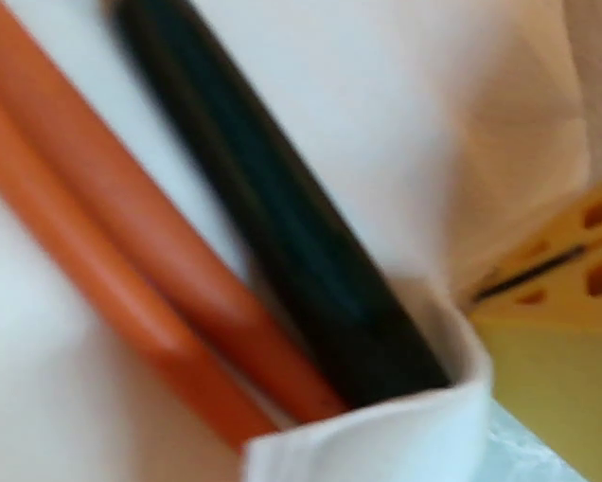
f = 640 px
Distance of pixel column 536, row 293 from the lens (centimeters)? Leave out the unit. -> 9
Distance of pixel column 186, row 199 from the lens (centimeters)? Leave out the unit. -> 8
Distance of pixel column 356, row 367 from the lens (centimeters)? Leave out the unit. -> 8
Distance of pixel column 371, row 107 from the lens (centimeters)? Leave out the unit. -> 10
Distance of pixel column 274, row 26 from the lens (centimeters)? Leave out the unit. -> 9
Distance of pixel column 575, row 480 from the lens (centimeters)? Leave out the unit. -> 12
